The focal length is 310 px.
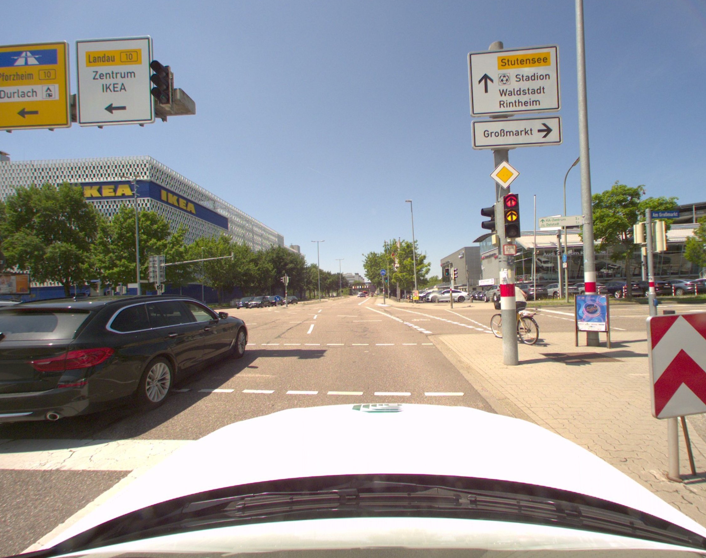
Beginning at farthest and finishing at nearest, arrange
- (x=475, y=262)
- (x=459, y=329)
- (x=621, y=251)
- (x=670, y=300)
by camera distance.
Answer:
1. (x=475, y=262)
2. (x=621, y=251)
3. (x=670, y=300)
4. (x=459, y=329)

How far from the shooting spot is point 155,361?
4183 mm

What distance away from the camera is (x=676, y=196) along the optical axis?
56.3 feet

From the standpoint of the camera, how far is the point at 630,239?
8333mm

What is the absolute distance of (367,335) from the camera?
10.1 meters

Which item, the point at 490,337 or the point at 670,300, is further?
the point at 670,300

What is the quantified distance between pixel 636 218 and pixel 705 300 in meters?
6.31

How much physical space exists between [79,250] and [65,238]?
3.35 m

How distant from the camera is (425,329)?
11.1 meters

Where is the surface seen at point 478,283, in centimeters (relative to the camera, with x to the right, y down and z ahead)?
(3085, 116, 7285)

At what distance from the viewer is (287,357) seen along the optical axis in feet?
23.2

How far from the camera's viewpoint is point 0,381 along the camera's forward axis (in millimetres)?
2954

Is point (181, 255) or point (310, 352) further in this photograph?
point (181, 255)

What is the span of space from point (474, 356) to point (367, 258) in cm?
6158

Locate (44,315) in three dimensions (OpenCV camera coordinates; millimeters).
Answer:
(-3178, 377, 3407)

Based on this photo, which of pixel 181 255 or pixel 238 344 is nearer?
pixel 238 344

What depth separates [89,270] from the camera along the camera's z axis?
44599 mm

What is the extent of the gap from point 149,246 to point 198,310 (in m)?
48.3

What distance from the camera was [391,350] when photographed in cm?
747

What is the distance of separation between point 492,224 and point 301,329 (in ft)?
26.9

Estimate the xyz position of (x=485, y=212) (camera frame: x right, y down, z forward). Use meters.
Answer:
(2.75, -1.34, 6.17)

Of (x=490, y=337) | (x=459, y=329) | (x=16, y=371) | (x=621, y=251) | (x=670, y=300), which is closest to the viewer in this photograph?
(x=16, y=371)

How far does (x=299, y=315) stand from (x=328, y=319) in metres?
4.67
